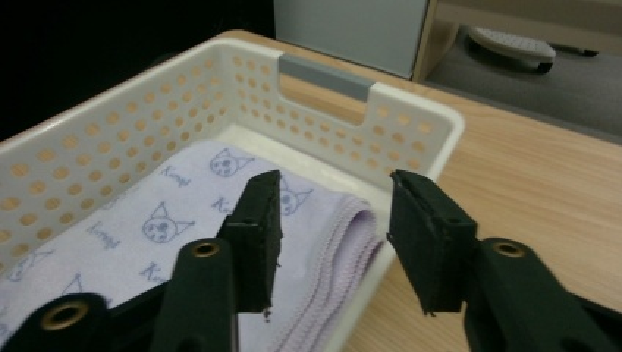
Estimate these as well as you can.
The distance between the lens and the basket wall at pixel <410, 132> is twenty-one centimetres.
The actual distance between pixel <603, 59> and the basket wall at pixel <410, 132> is close to one hundred ninety-five centimetres.
Pixel <421, 317> and pixel <506, 49> are one hundred sixty-four centimetres apart.
The range from the camera to pixel <446, 251> is seven centimetres.
Along the camera's viewing axis, pixel <603, 59> is one hundred fifty-two centimetres out.
The estimated depth of pixel <421, 317> from the camera is nineteen centimetres.
The photo places pixel <47, 270> at a depth of eighteen centimetres.
Pixel <490, 103> is at a depth of one hundred thirty-one centimetres.
